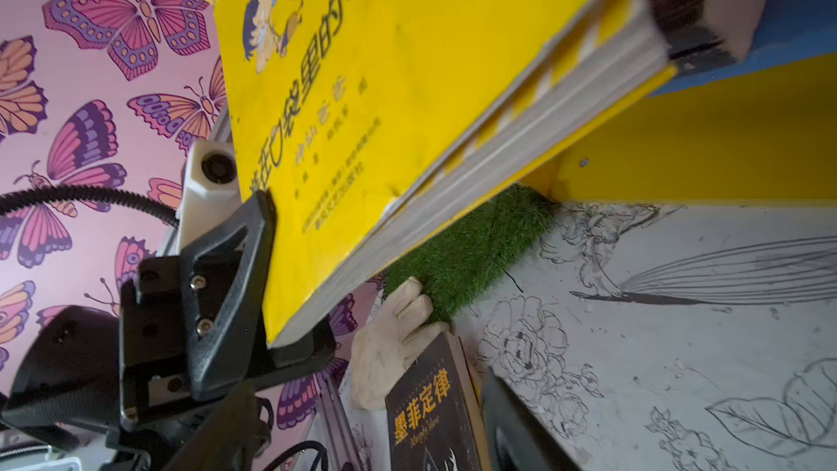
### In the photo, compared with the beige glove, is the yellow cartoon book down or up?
up

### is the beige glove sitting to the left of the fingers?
no

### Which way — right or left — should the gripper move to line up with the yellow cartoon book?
right

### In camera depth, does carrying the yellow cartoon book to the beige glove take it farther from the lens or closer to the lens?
farther

